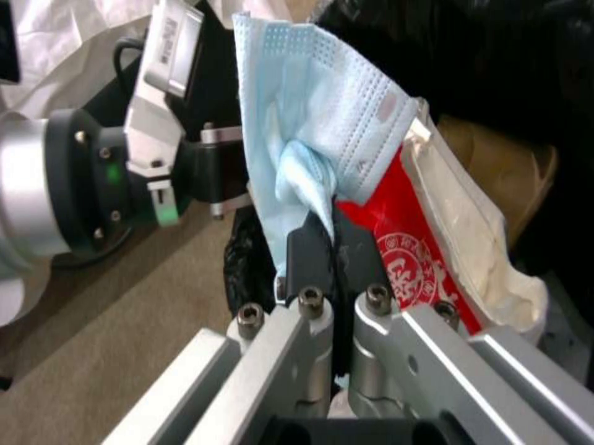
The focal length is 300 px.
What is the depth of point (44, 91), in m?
0.526
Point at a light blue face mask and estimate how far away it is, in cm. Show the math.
Pixel: (327, 121)
Opposite edges: (244, 146), (405, 131)
Size in the image = sqrt((405 - 244)^2 + (146 - 131)^2) = 162 px
Physical size: about 6.3 cm
Distance from the camera = focal length * physical size / size in the image = 300 * 6.3 / 162 = 11.7 cm
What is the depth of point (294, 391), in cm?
7.7
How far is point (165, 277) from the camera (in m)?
0.795
